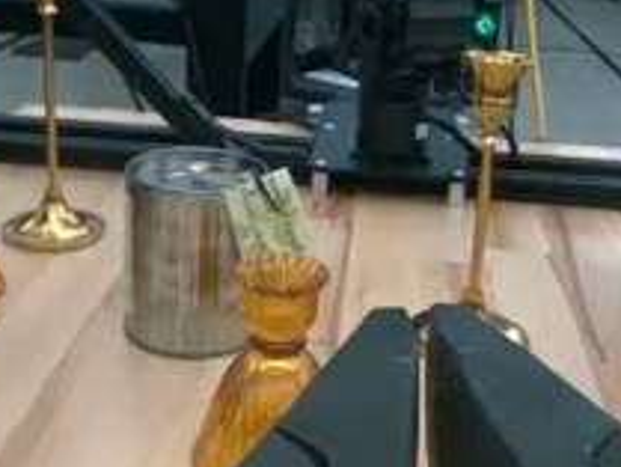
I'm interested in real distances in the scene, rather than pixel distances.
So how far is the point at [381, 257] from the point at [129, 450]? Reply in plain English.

It comes to 26.5 cm.

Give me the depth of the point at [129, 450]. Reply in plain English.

Roughly 42.7 cm from the viewpoint.

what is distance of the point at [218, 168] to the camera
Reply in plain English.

I'd say 50.3 cm.

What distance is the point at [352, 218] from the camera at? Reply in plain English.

I'd say 71.0 cm.

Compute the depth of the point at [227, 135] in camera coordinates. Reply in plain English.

Maybe 77.4 cm.

